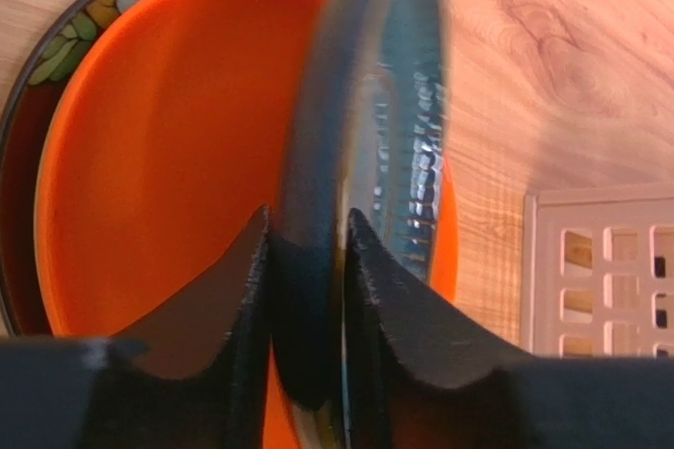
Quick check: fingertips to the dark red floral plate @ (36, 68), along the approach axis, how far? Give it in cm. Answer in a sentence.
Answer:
For the fingertips to be even with the dark red floral plate @ (36, 68), the arm must advance 3 cm.
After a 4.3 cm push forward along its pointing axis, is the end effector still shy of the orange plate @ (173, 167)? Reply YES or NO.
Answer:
NO
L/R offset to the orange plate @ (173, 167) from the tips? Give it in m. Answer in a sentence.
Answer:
Compared with the fingertips, the orange plate @ (173, 167) sits off to the side by 0.04 m left.
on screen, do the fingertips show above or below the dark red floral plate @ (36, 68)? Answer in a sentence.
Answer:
The fingertips appear below the dark red floral plate @ (36, 68) in the image.
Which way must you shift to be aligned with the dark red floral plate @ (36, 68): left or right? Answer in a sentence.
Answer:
In this image, the dark red floral plate @ (36, 68) sits on the gripper's left.
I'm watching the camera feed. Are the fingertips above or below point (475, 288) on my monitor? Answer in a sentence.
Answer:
The fingertips appear above point (475, 288) in the picture.
